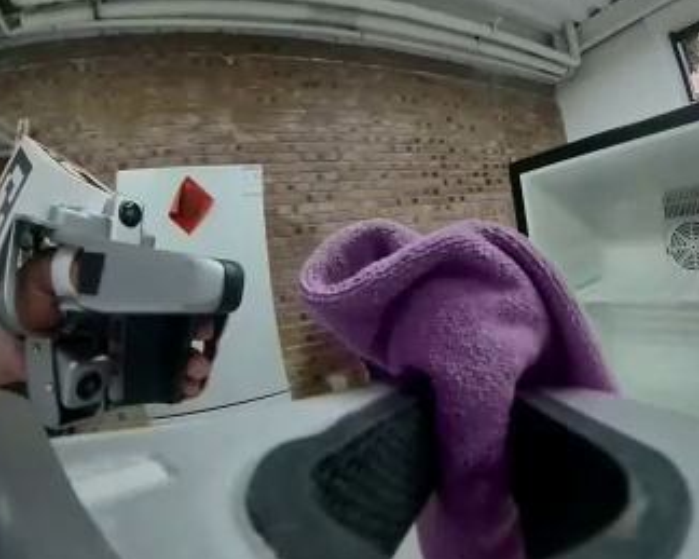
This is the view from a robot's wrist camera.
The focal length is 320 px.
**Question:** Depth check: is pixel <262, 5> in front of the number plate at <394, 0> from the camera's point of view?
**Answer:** I don't see any number plate in this image.

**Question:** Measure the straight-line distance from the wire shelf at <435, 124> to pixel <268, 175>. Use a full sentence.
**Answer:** I don't see the wire shelf anywhere in the frame.

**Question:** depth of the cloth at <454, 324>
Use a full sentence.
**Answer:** The scene depth at the cloth at <454, 324> is 0.09 m.

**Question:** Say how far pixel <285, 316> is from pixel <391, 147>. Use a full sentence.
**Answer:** distance from pixel <285, 316> to pixel <391, 147> is roughly 1.13 m

